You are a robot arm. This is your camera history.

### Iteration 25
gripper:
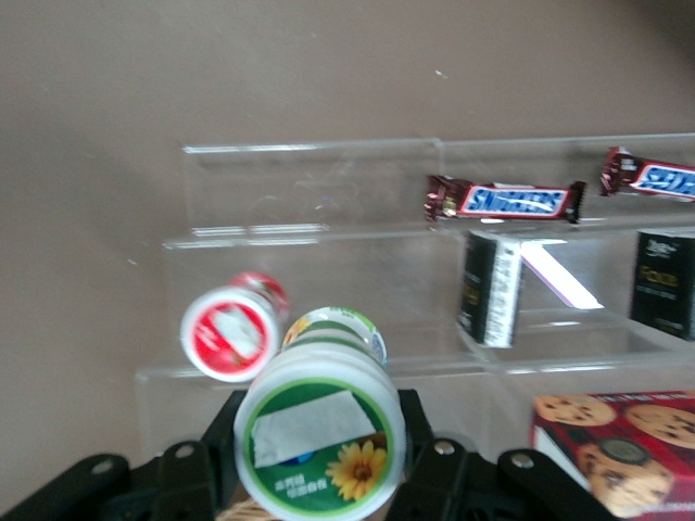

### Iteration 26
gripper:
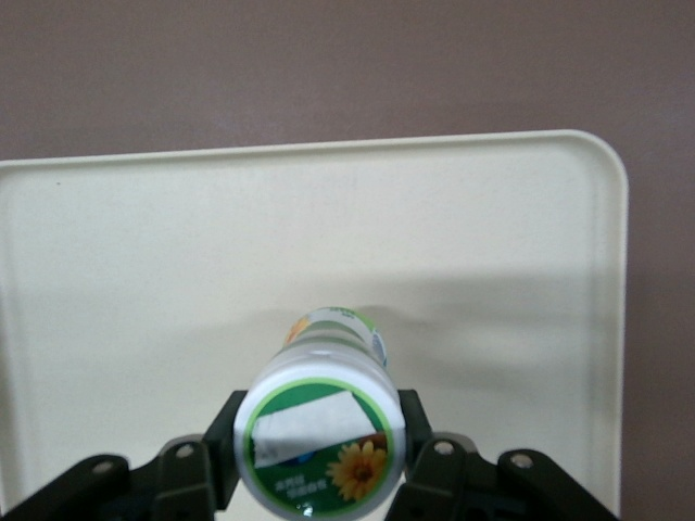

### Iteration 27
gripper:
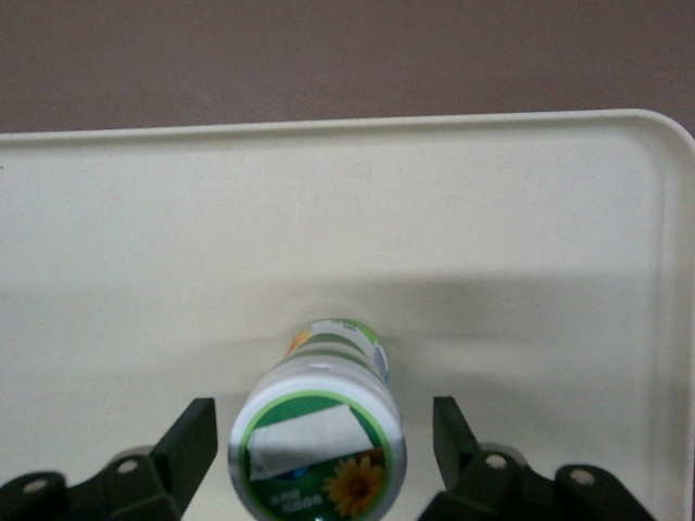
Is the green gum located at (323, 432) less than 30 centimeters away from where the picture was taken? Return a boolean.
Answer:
true
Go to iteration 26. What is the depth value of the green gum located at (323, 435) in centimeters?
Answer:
12.6 centimeters
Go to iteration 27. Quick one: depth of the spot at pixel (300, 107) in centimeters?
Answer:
20.0 centimeters
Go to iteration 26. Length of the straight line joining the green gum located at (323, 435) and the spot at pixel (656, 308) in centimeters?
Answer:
22.4 centimeters
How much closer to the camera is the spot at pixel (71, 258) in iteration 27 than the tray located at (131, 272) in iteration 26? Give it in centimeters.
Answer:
4.8 centimeters
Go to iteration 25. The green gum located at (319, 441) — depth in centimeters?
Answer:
12.6 centimeters
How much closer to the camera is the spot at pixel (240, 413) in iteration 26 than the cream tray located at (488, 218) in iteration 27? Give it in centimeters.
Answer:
7.5 centimeters
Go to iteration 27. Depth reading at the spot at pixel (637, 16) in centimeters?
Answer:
19.1 centimeters
